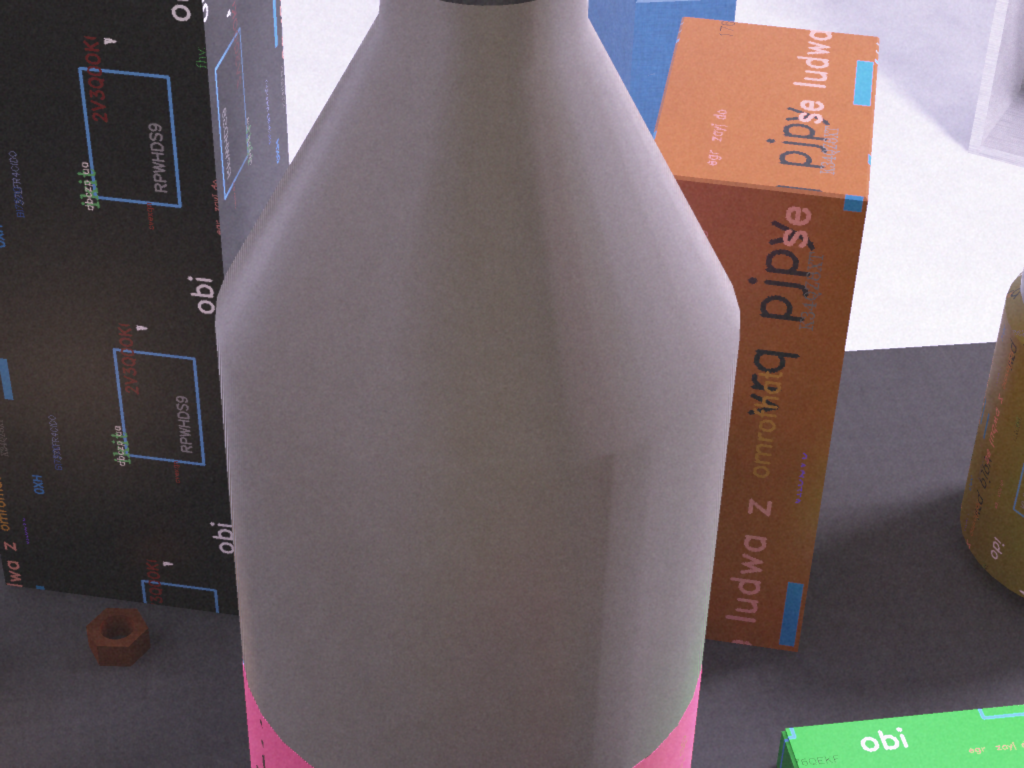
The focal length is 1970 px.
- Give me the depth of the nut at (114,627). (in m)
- 0.592 metres
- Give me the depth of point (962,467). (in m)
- 0.667 metres
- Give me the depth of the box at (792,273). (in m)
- 0.514 metres
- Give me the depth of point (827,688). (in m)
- 0.584 metres
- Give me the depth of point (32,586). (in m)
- 0.608 metres
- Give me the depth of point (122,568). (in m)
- 0.597 metres
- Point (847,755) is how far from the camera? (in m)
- 0.543 metres
